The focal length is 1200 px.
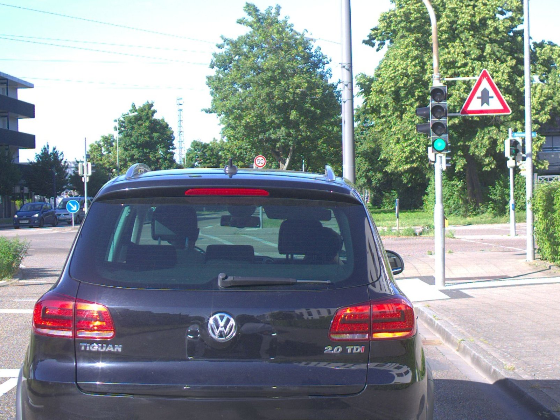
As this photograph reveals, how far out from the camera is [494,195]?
174 feet

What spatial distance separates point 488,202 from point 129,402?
48.2 meters

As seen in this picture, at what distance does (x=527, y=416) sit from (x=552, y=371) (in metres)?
1.38

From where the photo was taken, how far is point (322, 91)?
6664 centimetres

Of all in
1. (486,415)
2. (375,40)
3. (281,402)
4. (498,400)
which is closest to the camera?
(281,402)

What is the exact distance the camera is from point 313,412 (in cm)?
462

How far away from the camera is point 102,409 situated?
190 inches

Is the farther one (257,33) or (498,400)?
(257,33)

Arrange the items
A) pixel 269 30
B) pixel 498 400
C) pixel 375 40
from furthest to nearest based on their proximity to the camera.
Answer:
pixel 269 30
pixel 375 40
pixel 498 400

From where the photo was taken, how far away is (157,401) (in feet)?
15.4

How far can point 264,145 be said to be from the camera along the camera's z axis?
6901 centimetres

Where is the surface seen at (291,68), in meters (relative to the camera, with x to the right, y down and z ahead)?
(0.64, -7.76, 66.30)

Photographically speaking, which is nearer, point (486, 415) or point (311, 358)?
point (311, 358)

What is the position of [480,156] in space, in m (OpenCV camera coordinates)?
(8.63, -2.27, 51.53)

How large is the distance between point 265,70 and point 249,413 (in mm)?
63195

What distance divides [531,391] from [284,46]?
195ft

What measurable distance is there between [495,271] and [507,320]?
27.2 feet

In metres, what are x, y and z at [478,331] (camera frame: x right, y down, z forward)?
(2.12, 1.29, 12.77)

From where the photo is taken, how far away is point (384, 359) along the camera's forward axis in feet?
16.0

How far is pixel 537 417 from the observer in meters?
8.59

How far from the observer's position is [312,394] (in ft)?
15.6

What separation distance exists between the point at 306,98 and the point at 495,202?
17.8m

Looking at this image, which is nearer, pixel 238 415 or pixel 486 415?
pixel 238 415
